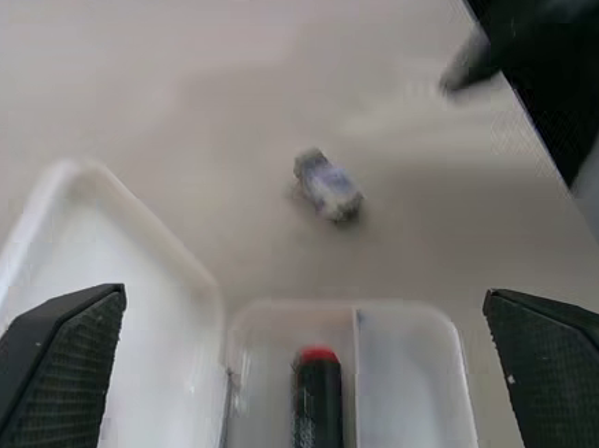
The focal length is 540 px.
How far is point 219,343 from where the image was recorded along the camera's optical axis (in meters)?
0.214

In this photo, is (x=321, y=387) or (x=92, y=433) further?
(x=321, y=387)

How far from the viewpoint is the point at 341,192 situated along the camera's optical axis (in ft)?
0.859

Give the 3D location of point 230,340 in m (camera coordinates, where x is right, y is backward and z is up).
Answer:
(-0.028, -0.216, -0.047)

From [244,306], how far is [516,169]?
0.566ft

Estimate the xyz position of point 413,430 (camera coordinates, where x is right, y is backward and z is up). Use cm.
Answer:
(3.9, -18.5, -7.2)

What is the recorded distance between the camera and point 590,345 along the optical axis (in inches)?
2.79

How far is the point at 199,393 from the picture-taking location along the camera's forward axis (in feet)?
0.644

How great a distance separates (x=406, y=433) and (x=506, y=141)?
194mm

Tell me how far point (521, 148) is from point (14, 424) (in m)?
0.307

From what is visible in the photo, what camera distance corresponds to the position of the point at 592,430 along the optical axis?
0.231 feet

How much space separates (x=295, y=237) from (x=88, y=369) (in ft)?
0.587

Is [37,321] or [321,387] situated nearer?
[37,321]

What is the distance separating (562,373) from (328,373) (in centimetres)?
11.9

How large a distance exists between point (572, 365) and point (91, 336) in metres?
0.070

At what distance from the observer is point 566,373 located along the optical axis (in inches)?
2.99

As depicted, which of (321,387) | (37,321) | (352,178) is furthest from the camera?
(352,178)

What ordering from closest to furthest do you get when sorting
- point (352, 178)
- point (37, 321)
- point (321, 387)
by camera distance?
1. point (37, 321)
2. point (321, 387)
3. point (352, 178)

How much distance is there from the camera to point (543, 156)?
312 mm

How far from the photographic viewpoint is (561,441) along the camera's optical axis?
3.03 inches

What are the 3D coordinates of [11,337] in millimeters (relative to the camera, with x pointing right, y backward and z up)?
(-39, -71, -16)

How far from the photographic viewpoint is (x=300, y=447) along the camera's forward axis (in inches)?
6.83
